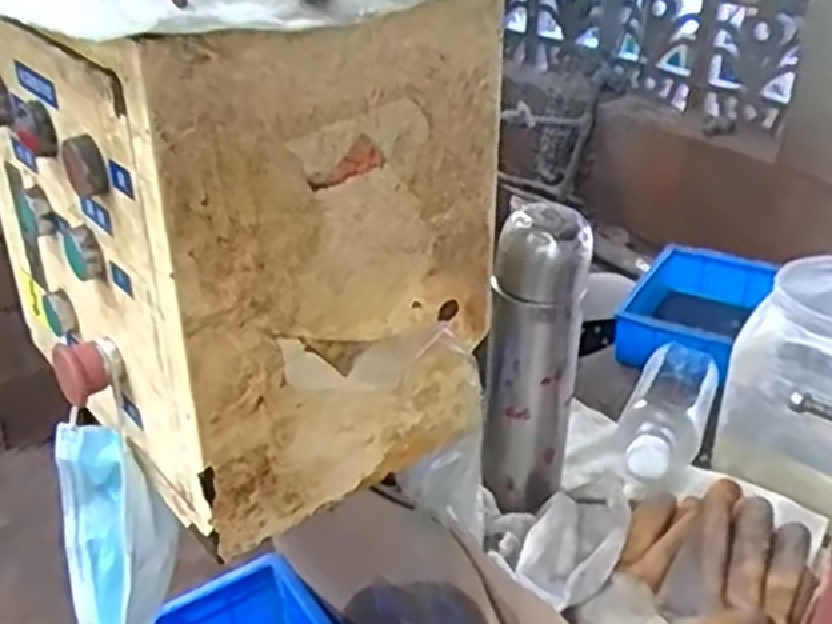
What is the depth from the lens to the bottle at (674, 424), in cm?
80.5
